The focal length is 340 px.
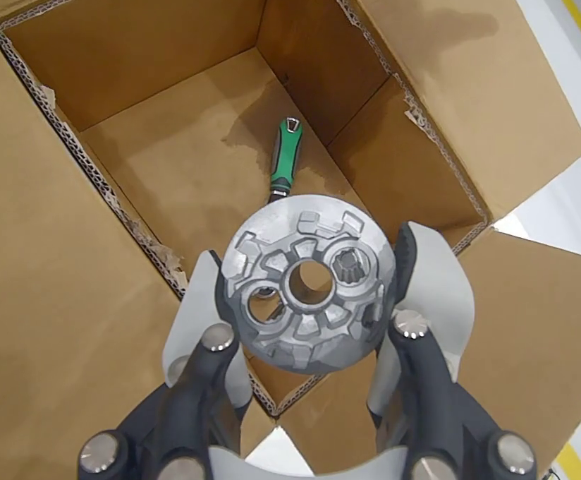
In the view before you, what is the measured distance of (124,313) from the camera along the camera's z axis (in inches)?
7.70

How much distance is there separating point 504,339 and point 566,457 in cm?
173.1

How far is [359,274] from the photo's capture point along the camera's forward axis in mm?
111

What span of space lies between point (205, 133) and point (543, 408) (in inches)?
14.61

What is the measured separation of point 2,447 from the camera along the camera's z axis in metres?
0.16

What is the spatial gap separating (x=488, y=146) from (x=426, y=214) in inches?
3.60

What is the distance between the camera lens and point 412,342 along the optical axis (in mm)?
78

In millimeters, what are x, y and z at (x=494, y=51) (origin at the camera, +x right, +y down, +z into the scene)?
(168, -156, 262)

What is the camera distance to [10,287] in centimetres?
18.0

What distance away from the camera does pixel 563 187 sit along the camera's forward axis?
1397mm

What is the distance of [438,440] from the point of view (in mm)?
62

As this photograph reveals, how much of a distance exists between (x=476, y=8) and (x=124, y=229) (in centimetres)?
31.7

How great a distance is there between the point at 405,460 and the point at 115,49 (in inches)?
13.26

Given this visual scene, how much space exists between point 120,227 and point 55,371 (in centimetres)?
7.9

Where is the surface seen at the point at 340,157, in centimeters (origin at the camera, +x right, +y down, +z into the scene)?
(5.6, -9.2, 40.3)

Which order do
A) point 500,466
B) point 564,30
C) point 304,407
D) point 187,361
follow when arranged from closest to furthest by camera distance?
point 500,466 < point 187,361 < point 304,407 < point 564,30

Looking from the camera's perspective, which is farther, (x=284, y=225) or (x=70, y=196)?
(x=70, y=196)

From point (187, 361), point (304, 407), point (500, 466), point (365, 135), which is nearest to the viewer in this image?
point (500, 466)

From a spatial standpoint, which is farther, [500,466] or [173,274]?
[173,274]

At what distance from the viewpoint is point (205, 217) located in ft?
1.20

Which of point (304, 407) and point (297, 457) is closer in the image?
point (304, 407)

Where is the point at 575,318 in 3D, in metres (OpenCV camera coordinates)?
(0.169, 0.049, 0.184)

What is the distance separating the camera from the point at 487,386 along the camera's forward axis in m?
0.18
